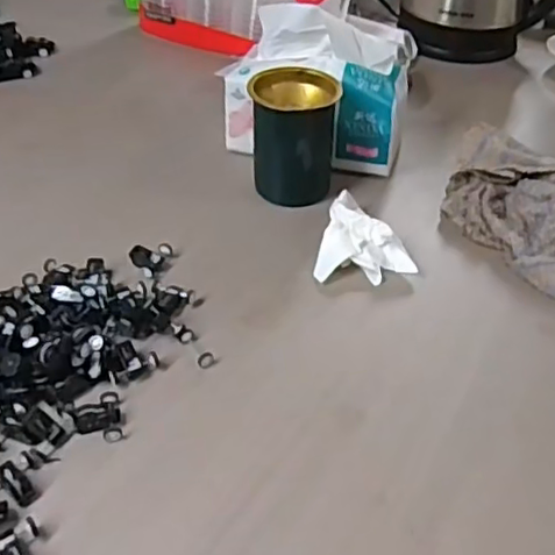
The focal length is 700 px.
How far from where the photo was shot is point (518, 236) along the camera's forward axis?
0.56 metres

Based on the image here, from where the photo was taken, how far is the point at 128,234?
0.58 m

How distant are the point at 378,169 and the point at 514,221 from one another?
0.14m

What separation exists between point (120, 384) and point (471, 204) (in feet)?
1.05

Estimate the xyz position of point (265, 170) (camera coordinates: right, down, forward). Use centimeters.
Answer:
(-1.0, -9.4, 61.0)

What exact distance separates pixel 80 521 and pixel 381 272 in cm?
27.2

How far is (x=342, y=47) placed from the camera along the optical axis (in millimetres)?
606

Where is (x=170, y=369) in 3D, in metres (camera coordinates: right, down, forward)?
(-0.070, 0.060, 0.477)

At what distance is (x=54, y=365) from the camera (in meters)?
0.45

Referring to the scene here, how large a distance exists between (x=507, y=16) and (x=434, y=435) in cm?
61.1

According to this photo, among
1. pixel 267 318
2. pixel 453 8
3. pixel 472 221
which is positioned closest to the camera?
pixel 267 318

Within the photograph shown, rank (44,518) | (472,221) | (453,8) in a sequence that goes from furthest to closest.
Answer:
(453,8) → (472,221) → (44,518)

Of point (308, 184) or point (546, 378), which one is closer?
point (546, 378)

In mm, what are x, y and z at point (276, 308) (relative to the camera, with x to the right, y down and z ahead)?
(0, 23, 522)

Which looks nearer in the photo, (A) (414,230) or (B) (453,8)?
(A) (414,230)

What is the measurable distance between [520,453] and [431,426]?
57 millimetres

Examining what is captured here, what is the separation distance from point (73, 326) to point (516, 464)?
0.30m

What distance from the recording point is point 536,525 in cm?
39.1

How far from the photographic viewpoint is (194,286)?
541 mm

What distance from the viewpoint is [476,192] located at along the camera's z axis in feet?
1.94

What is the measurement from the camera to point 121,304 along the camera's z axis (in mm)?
486

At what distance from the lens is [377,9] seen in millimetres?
975

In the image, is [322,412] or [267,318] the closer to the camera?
[322,412]
